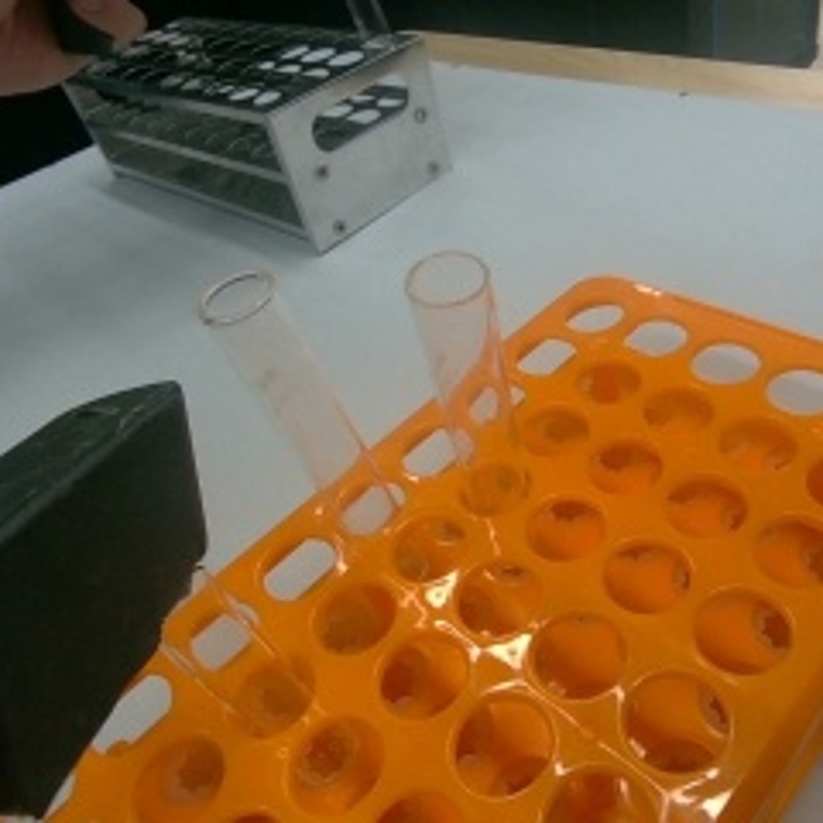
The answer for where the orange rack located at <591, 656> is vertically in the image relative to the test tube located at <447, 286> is down.
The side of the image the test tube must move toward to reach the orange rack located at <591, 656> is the right.
